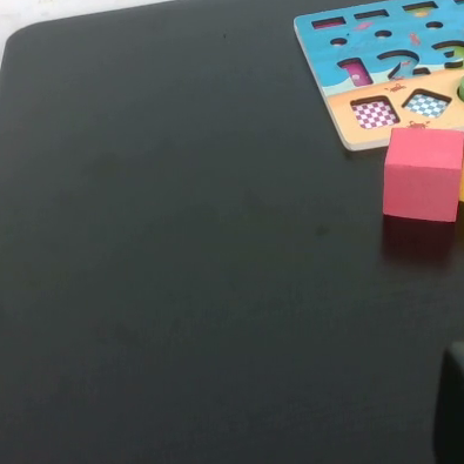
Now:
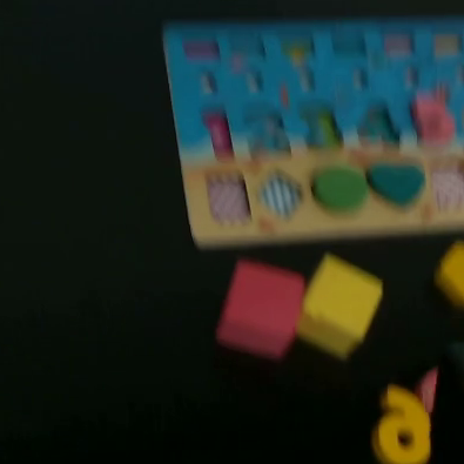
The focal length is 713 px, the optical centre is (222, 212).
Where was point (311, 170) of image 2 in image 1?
[454, 81]
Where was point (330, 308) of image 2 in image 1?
out of view
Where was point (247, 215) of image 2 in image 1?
[395, 121]
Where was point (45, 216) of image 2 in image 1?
[203, 144]
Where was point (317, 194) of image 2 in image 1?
out of view
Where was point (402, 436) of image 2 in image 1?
out of view
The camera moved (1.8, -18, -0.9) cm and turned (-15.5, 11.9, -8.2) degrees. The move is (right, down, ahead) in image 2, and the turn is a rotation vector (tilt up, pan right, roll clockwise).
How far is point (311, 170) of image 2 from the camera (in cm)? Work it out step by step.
Match in image 1: (454, 81)
Lens distortion: small
Without the rotation = (454, 81) rotated by (15.5, -11.9, 8.2) degrees = (341, -95)
Disparity in y = -95 - 170 = -265 px
Pixels from centre = -95 - 212 = -307 px
Depth = (focal length · move down - pixels from centre · move ahead) / disparity = (713 · (-18) - (-307) · (-0.9)) / (-265) = (-12834 - 276.3) / (-265) = -13110.3 / (-265) = 49.5 cm
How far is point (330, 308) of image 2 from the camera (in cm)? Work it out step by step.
Match in image 1: out of view, so can't triangulate
Depth ≈ 40.0 cm
